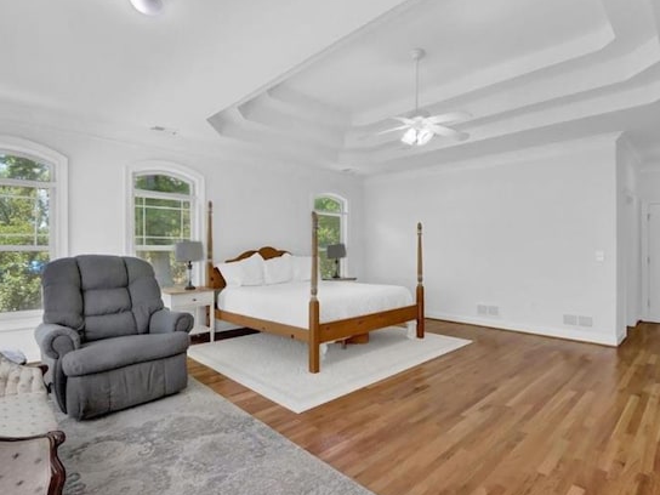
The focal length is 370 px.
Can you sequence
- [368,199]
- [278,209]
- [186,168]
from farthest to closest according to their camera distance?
[368,199] > [278,209] > [186,168]

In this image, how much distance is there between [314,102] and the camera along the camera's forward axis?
4.84 meters

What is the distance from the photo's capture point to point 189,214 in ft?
17.2

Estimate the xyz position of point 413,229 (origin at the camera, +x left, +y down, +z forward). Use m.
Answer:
(-1.54, -0.33, 6.93)

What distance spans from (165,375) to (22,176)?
2.78m

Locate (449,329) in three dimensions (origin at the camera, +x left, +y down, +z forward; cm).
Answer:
(-181, 124, 564)

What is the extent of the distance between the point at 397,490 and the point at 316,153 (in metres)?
5.01

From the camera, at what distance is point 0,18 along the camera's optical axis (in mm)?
2441

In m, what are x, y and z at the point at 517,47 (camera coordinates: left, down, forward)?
(-1.73, -1.84, 3.44)

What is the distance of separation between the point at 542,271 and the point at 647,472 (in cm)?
365

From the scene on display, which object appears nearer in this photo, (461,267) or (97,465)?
(97,465)

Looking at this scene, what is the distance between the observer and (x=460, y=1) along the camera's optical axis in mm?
2773

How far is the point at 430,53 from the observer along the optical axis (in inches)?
139

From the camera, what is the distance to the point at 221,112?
171 inches

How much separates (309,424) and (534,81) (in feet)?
13.3

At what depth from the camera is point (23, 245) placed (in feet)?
13.0

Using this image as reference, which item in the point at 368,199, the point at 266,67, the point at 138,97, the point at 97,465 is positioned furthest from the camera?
the point at 368,199

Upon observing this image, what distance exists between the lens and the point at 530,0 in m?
2.76

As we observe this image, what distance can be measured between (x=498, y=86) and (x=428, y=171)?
106 inches

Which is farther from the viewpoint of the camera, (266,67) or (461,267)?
(461,267)

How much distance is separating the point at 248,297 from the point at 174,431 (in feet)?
6.97

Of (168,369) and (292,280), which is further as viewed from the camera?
(292,280)

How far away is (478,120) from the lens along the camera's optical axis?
470 cm
